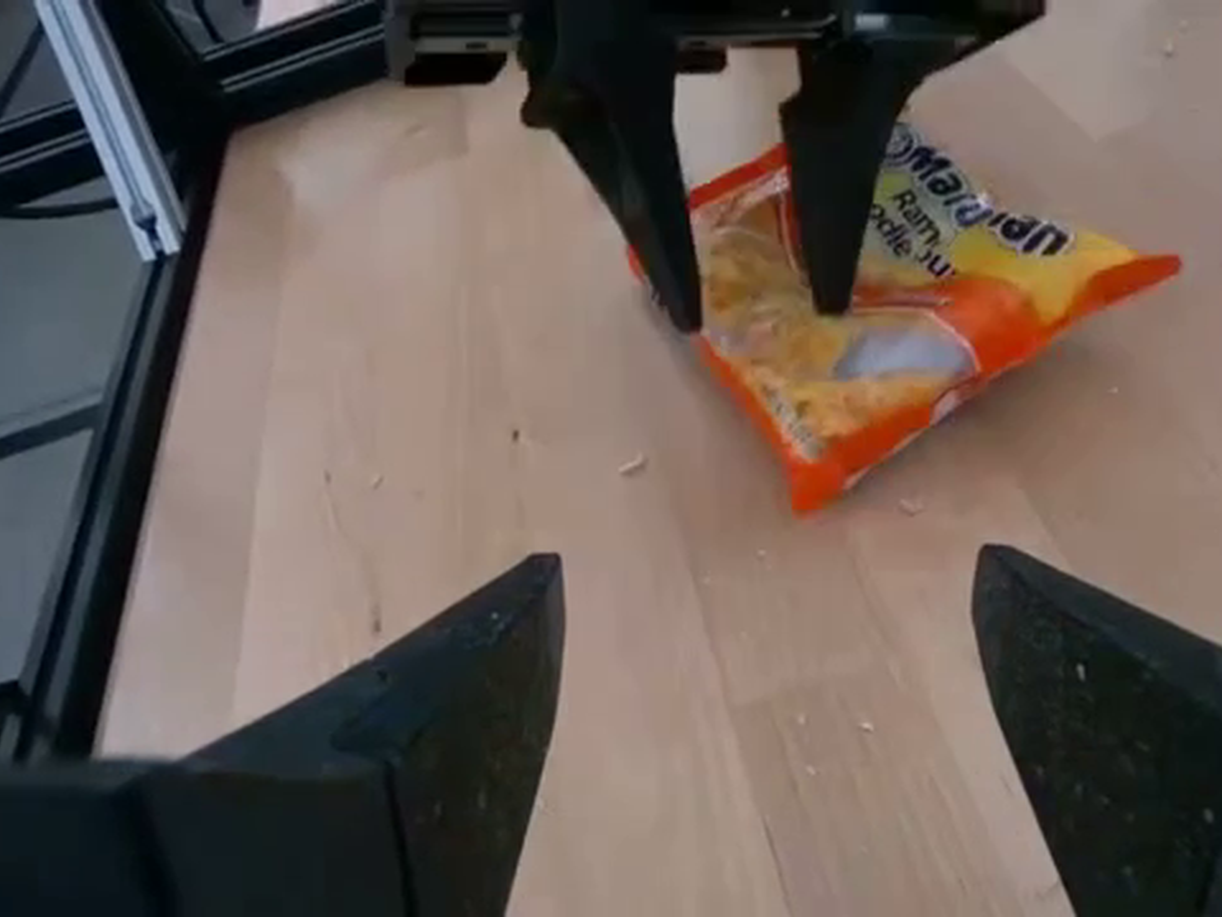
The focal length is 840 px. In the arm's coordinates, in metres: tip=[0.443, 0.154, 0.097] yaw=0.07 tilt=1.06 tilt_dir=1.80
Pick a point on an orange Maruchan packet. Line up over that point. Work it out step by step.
Orange Maruchan packet: pixel (986, 276)
Where the gripper would land: (857, 816)
Offset right in the picture ≈ 0.057 m
Offset up in the picture ≈ 0.139 m
Picture right, in the arm's axes = (cos(yaw), sin(yaw)) = (cos(0.07), sin(0.07)) = (0.998, 0.070)
Picture up, in the arm's axes = (-sin(yaw), cos(yaw)) = (-0.070, 0.998)
Move = offset right × picture right + offset up × picture up = 0.057 × (0.998, 0.070) + 0.139 × (-0.070, 0.998) = (0.047, 0.143) m
Target = tip + move = (0.443, 0.154) + (0.047, 0.143) = (0.490, 0.297) m
Length of the move = √(0.047² + 0.143²) = 0.151 m
Lined up already (within 0.02 m)? 0.151 ≥ 0.02, so no
